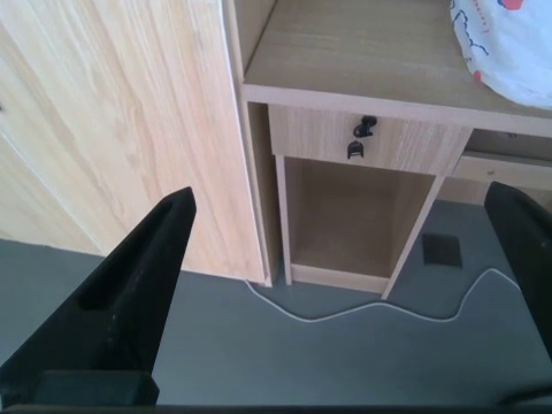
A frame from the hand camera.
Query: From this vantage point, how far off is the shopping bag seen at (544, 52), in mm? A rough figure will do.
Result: 431mm
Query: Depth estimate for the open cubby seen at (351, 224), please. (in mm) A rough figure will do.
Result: 1088mm
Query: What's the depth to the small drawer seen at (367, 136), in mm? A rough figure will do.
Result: 546mm
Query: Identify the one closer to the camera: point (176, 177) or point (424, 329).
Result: Point (176, 177)
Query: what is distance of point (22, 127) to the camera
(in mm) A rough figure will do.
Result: 712mm
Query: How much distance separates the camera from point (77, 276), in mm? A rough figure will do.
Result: 1200mm
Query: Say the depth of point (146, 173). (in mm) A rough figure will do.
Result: 743mm
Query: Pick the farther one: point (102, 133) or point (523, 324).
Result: Point (523, 324)
